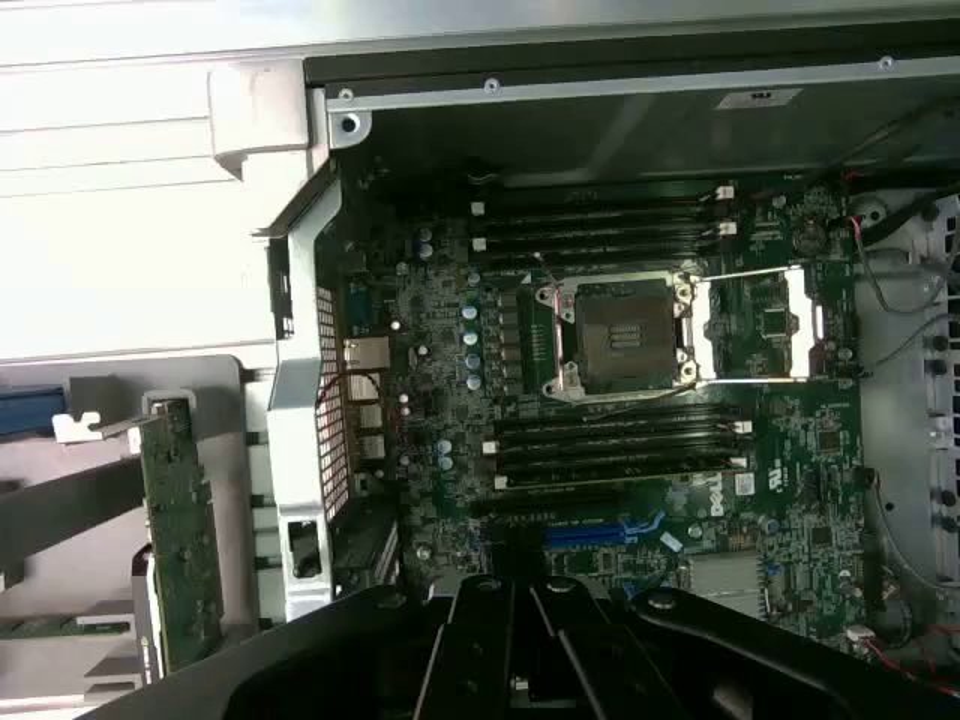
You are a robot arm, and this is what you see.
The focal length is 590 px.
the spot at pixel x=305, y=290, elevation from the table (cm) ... 15.1
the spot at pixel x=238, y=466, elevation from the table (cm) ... 0.0
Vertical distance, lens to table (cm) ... 36.8
